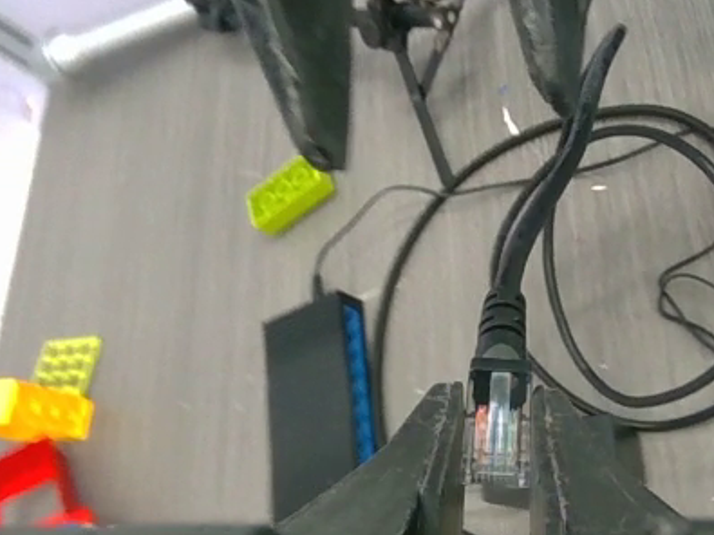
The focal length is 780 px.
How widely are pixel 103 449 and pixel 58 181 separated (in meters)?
0.319

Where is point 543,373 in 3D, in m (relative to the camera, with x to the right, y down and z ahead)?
(0.104, 0.059, 0.423)

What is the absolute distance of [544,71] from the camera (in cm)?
14.0

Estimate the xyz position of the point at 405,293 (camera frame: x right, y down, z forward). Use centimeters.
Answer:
(3.3, 1.7, 51.4)

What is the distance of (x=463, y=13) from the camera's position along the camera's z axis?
0.582 m

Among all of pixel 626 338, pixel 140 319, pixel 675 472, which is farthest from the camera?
pixel 140 319

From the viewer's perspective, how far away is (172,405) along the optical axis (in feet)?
2.016

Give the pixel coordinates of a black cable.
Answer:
(555,176)

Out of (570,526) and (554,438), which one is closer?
(570,526)

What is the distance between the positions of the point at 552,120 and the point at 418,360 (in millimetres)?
174

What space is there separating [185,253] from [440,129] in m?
0.247

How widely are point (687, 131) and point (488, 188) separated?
0.132 m

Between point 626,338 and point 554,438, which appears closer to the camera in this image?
point 554,438

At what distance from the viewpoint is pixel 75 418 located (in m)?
0.664

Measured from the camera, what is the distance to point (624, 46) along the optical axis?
47.9 centimetres

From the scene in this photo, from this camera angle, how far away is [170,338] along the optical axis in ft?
2.114

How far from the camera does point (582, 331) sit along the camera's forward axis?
1.389 ft

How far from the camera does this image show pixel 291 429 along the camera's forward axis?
495 millimetres

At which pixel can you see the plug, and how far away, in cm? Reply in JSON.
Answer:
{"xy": [499, 423], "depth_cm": 12.5}
